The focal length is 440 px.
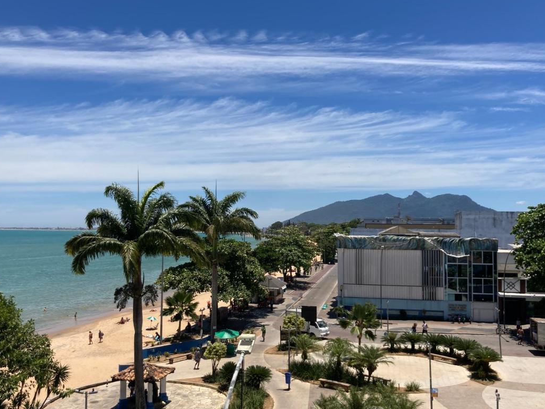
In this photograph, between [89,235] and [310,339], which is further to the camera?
[310,339]

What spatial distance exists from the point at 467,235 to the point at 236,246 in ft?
130

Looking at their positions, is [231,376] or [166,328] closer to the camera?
[231,376]

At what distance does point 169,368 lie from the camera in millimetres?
21299

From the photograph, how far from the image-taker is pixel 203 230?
3164 centimetres

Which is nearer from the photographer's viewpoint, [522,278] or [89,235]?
[89,235]

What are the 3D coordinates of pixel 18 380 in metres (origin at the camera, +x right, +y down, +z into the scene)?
(-7.64, 5.29, 13.17)

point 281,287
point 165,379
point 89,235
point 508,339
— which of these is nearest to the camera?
point 89,235

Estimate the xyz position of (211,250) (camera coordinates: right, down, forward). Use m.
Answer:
(-4.50, 3.42, 32.65)

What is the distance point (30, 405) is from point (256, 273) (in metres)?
22.6

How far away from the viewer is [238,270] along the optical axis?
38181 millimetres

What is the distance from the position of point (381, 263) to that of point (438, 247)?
18.3 feet

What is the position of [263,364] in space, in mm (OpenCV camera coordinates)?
(-572, 10124, 27939)

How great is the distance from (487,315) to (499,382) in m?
18.2

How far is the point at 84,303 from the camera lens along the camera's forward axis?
65.7 metres

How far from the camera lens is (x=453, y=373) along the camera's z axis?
26165mm

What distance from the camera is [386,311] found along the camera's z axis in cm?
4351

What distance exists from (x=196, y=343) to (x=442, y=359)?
1667 cm

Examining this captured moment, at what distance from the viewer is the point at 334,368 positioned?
24.9 metres

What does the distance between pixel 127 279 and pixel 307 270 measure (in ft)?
181

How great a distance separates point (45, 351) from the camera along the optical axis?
15894mm

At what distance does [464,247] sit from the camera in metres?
42.0

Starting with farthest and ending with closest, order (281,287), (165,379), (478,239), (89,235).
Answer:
(281,287)
(478,239)
(165,379)
(89,235)
